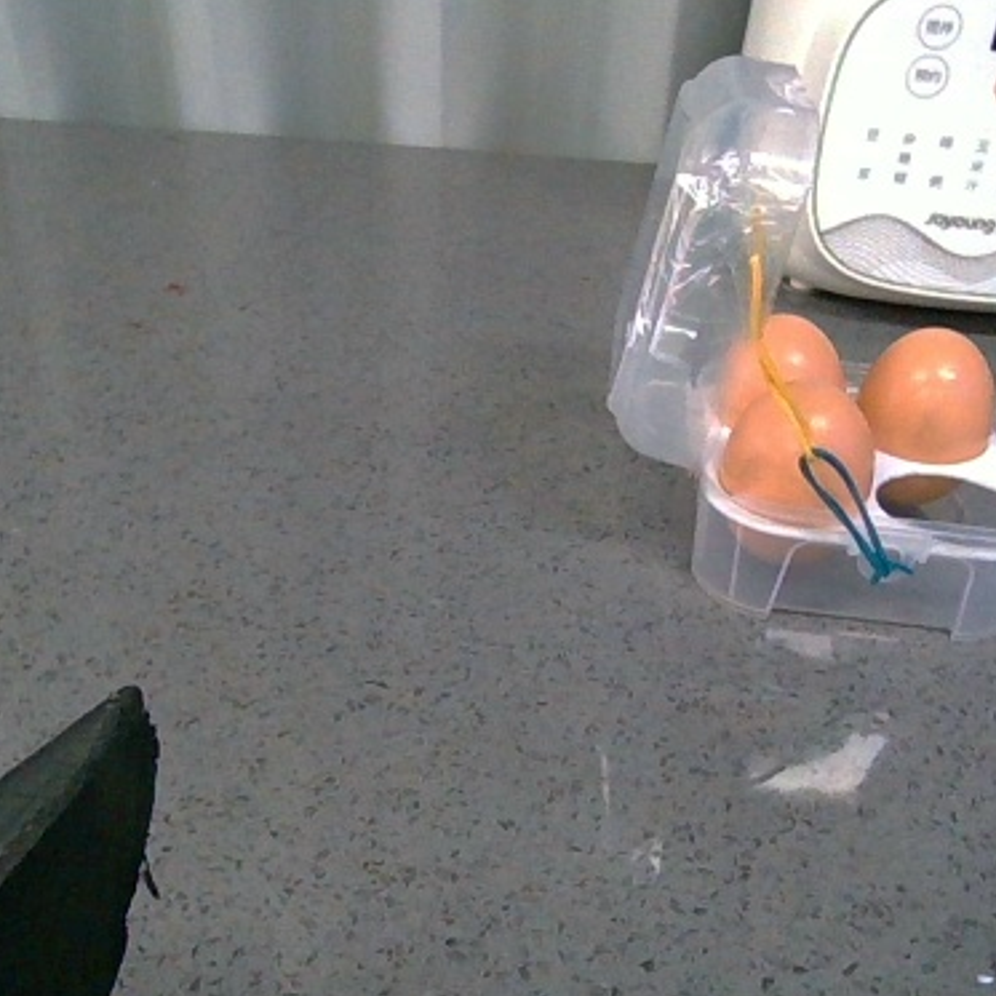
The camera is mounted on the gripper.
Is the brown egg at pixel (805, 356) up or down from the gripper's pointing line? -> down
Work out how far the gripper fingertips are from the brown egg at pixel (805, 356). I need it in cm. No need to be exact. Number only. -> 25
